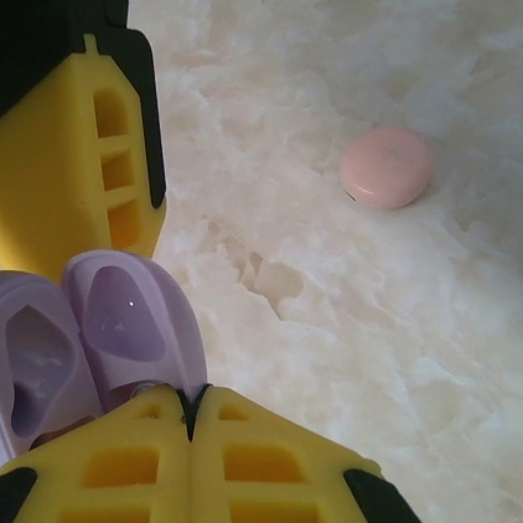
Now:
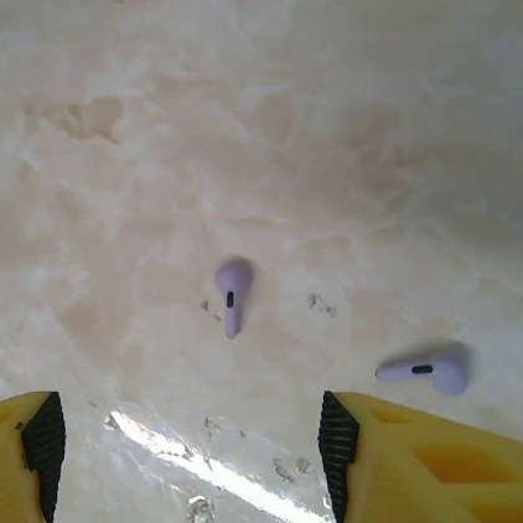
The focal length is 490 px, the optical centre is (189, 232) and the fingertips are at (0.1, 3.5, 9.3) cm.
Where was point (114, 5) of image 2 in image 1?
[343, 195]
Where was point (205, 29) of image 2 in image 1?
[415, 275]
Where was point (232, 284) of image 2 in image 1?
out of view
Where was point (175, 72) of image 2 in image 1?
[366, 294]
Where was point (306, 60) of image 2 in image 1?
[497, 373]
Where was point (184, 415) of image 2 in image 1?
out of view
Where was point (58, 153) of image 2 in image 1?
[221, 286]
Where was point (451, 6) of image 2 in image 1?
out of view
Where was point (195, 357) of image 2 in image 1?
out of view
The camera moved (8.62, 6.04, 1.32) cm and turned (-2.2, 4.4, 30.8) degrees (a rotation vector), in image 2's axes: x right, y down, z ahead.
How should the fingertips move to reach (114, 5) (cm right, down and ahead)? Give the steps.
In image 1: (343, 195)
Lens distortion: small
Without the rotation = (343, 195) rotated by (2.2, -4.4, -30.8) degrees = (260, 115)
Shift in x = 260 - 114 = 146 px
Pixels from centre = 260 - 189 = 71 px
Depth = (focal length * move right - pixels from centre * move ahead) / shift = (490 * 8.62 - 71 * 1.32) / 146 = (4223.8 - 93.72) / 146 = 4130.08 / 146 = 28.3 cm
Right of the camera = (x - centre x) * depth / focal length = (114 - 189) * 28.3 / 490 = -4.3 cm
Down from the camera = (y - centre y) * depth / focal length = (5 - 232) * 28.3 / 490 = -13.1 cm
From the fingertips = (right, down, depth) - fingertips = (-4.3, -13.1, 28.3) - (0.1, 3.5, 9.3) = (-4.4, -16.6, 19.0) cm
Would the fingertips close on that exact spot? no
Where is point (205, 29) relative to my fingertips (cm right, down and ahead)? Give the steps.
In image 1: (415, 275)
Lens distortion: small
Without the rotation = (415, 275) rotated by (2.2, -4.4, -30.8) degrees = (359, 148)
Shift in x = 359 - 205 = 154 px
Pixels from centre = 359 - 189 = 170 px
Depth = (focal length * move right - pixels from centre * move ahead) / shift = (490 * 8.62 - 170 * 1.32) / 154 = (4223.8 - 224.4) / 154 = 3999.4 / 154 = 26.0 cm
Right of the camera = (x - centre x) * depth / focal length = (205 - 189) * 26.0 / 490 = 0.8 cm
Down from the camera = (y - centre y) * depth / focal length = (29 - 232) * 26.0 / 490 = -10.8 cm
From the fingertips = (right, down, depth) - fingertips = (0.8, -10.8, 26.0) - (0.1, 3.5, 9.3) = (0.7, -14.3, 16.7) cm
Would the fingertips close on that exact spot? no
